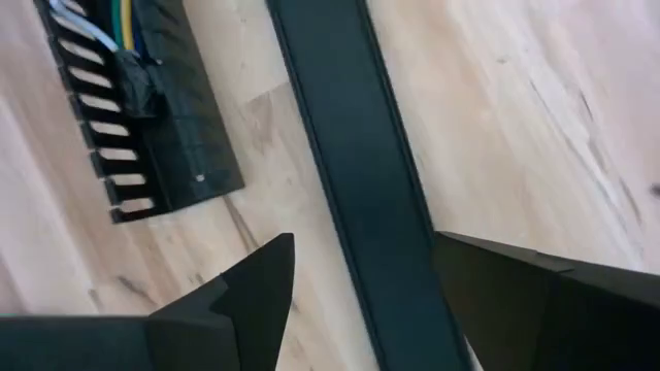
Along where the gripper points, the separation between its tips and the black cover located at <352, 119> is four inches.
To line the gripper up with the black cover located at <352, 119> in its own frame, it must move one inch up.
